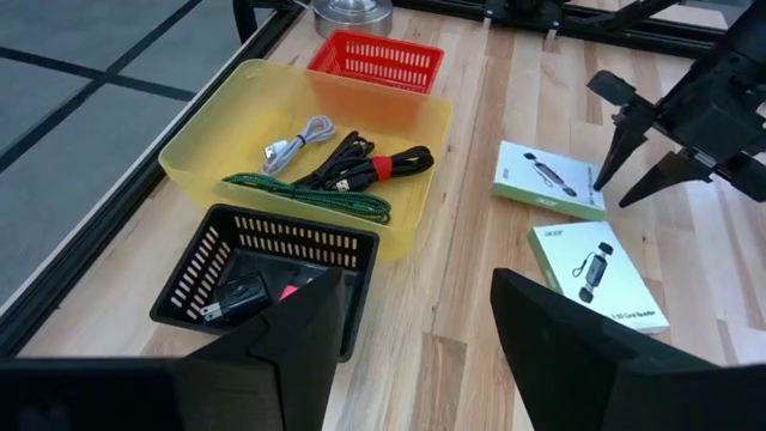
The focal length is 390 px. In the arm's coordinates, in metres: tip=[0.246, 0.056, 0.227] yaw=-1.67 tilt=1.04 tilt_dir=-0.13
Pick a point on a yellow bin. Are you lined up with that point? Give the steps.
Yellow bin: at (205, 157)
Where the gripper would land if lowered straight down: below the picture
Offset right in the picture ~ -0.197 m
Offset up in the picture ~ 0.261 m
Picture right, in the arm's axes = (cos(yaw), sin(yaw)) = (cos(-1.67), sin(-1.67)) = (-0.099, -0.995)
Picture up, in the arm's axes = (-sin(yaw), cos(yaw)) = (0.995, -0.099)
Move = offset right * picture right + offset up * picture up = -0.197 * (-0.099, -0.995) + 0.261 * (0.995, -0.099) = (0.279, 0.170) m
Target = tip + move = (0.246, 0.056) + (0.279, 0.170) = (0.525, 0.226) m
Distance to move = sqrt(0.279**2 + 0.170**2) = 0.327 m
Lined up (within 0.02 m)? 0.327 >= 0.02, so no
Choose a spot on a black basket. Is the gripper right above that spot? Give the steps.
Black basket: at (289, 231)
Where the gripper would land if lowered straight down: below the picture
Offset right in the picture ~ -0.089 m
Offset up in the picture ~ 0.157 m
Picture right, in the arm's axes = (cos(yaw), sin(yaw)) = (cos(-1.67), sin(-1.67)) = (-0.099, -0.995)
Picture up, in the arm's axes = (-sin(yaw), cos(yaw)) = (0.995, -0.099)
Move = offset right * picture right + offset up * picture up = -0.089 * (-0.099, -0.995) + 0.157 * (0.995, -0.099) = (0.165, 0.073) m
Target = tip + move = (0.246, 0.056) + (0.165, 0.073) = (0.411, 0.129) m
Distance to move = sqrt(0.165**2 + 0.073**2) = 0.180 m
Lined up (within 0.02 m)? 0.180 >= 0.02, so no
